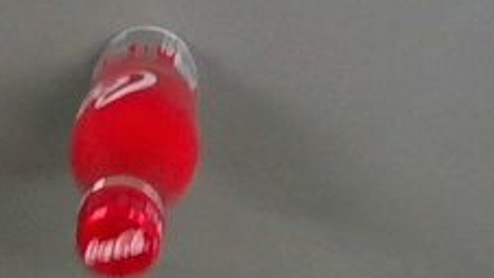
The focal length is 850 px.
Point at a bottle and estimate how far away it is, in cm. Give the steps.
Pixel: (136, 119)
Edges: (71, 153), (197, 153)
Span in pixels = 197 - 71 = 126 px
Real span ~ 5.0 cm
Depth = focal length * real span / span in pixels = 850 * 5.0 / 126 = 33.7 cm
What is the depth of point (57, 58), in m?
0.45
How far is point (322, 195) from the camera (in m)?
0.46
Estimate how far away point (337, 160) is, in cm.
45.0
